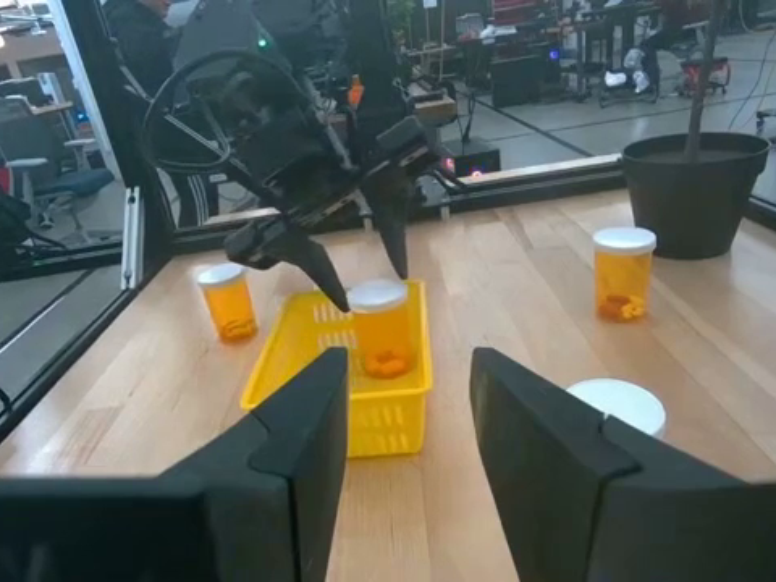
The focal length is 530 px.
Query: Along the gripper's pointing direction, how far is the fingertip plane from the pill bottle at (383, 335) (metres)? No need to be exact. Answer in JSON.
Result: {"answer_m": 0.26}
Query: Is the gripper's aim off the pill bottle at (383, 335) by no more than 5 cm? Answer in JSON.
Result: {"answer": false}
